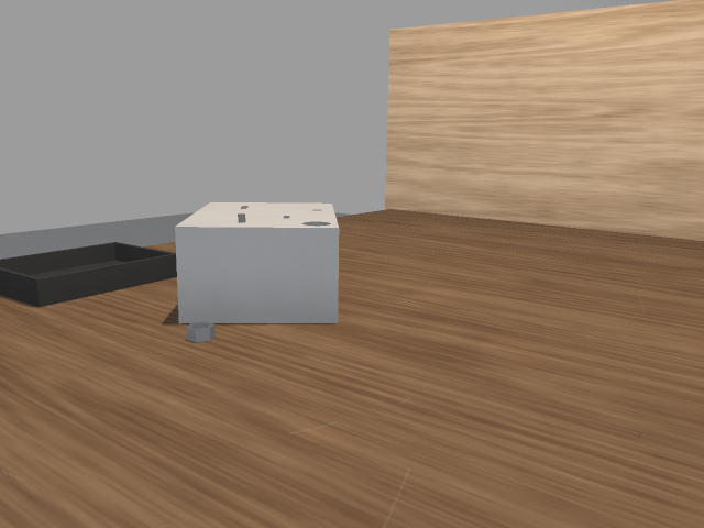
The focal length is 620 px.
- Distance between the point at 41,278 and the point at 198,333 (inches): 6 in
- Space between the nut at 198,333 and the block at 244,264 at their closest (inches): 1 in
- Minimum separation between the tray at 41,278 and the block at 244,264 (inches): 1 in
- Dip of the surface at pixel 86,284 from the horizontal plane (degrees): 90 degrees
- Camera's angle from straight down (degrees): 78 degrees
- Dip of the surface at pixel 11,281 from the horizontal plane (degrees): 90 degrees
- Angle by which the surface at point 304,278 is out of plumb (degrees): 0 degrees
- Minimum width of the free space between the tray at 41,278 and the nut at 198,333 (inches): 6 in
